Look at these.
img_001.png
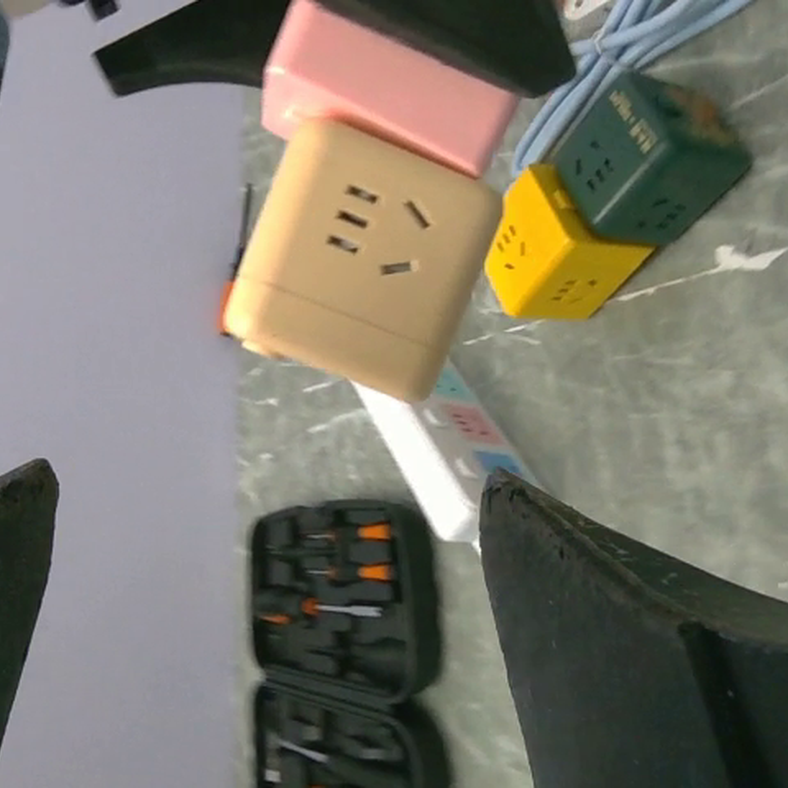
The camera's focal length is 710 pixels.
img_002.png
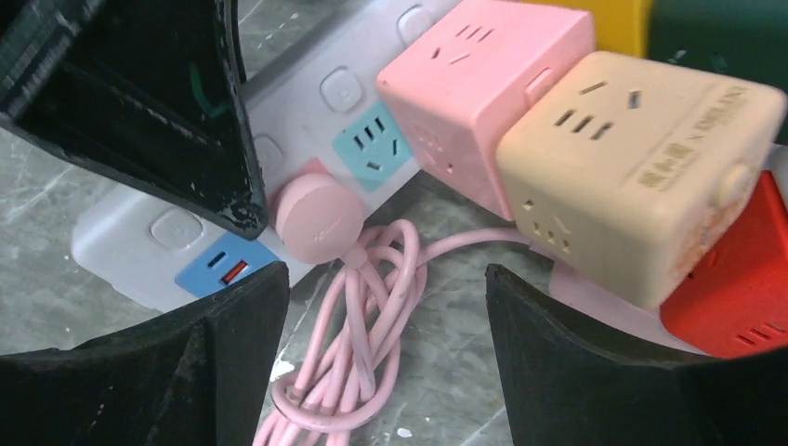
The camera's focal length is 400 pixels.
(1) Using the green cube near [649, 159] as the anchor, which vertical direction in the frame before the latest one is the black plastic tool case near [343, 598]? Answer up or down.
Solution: down
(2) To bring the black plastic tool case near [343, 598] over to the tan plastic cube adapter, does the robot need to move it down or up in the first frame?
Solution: up
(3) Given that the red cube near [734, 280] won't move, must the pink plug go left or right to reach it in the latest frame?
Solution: right
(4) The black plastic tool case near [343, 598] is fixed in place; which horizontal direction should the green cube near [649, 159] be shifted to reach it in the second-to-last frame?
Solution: left
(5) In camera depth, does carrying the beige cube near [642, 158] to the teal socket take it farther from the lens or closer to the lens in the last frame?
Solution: farther
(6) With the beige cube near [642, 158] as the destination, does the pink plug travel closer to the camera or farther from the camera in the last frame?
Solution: closer
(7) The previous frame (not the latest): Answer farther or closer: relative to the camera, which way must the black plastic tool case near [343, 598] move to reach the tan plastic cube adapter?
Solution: closer
